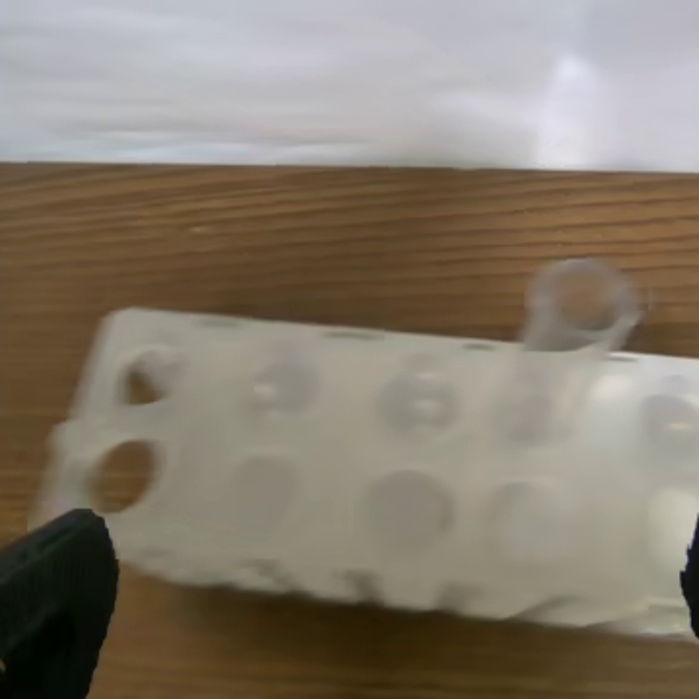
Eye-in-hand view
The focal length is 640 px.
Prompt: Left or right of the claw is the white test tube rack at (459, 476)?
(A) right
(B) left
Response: (A) right

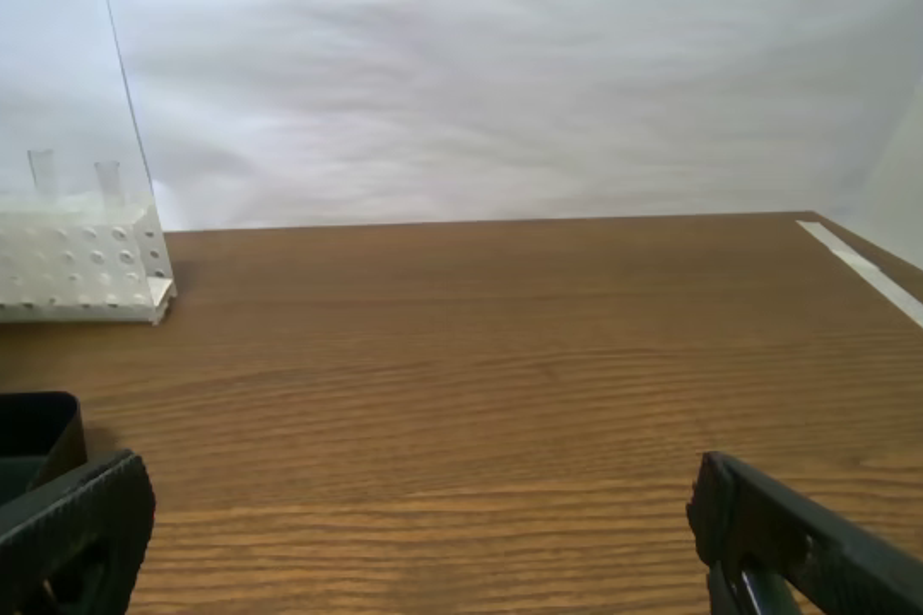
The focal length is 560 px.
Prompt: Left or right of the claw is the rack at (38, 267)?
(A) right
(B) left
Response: (B) left

